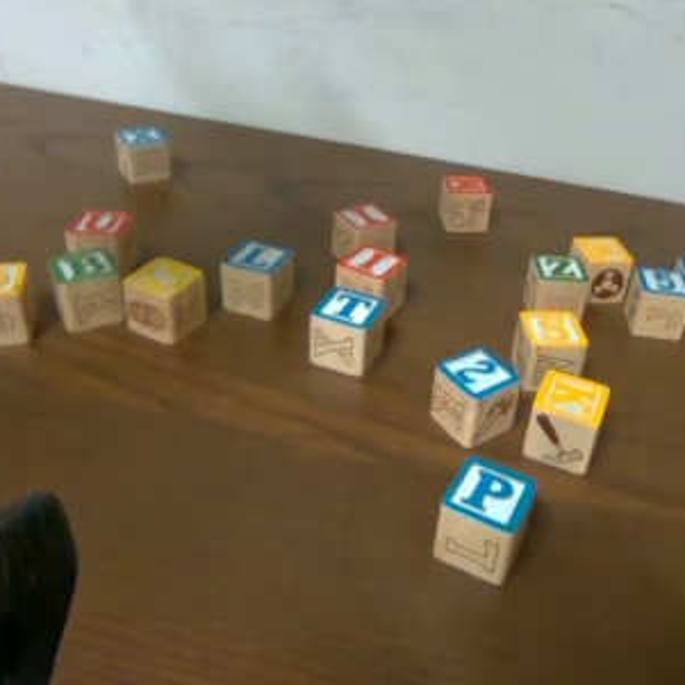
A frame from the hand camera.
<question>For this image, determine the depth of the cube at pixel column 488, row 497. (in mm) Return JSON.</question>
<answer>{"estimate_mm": 275}</answer>
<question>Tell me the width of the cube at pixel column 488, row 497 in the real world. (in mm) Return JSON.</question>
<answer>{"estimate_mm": 31}</answer>
